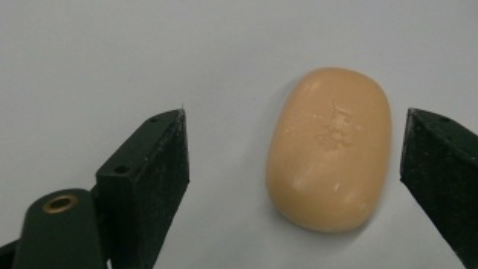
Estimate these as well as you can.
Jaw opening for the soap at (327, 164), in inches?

2.2in

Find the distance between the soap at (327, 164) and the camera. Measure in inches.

5.9in

